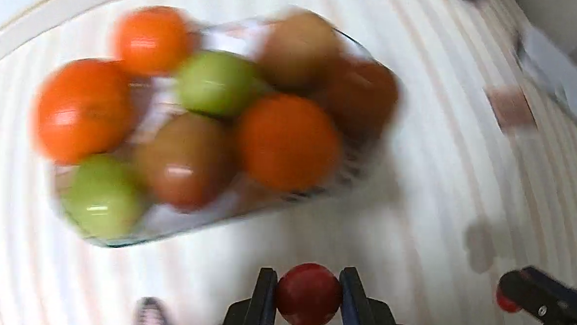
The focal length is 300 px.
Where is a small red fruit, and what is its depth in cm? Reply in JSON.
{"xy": [307, 302], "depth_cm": 10.6}
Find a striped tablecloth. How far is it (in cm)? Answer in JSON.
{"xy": [427, 109], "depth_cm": 26.6}
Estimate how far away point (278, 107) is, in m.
0.182
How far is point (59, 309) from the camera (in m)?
0.187
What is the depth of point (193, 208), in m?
0.187
